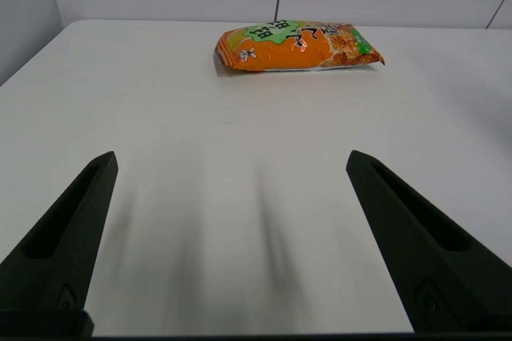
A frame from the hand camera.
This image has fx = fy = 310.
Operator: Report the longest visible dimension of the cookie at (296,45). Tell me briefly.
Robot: Around 207 mm, longest side.
